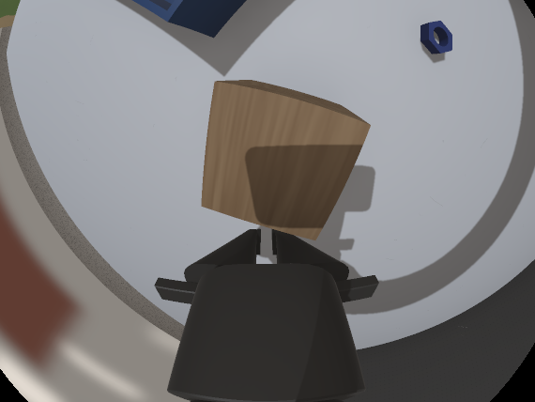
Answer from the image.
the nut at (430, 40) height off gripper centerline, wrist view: 5 inches up
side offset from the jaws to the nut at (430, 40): 4 inches right
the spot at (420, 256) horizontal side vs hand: right
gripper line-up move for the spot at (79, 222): 13 inches left / 4 inches down
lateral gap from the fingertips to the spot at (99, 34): 6 inches left
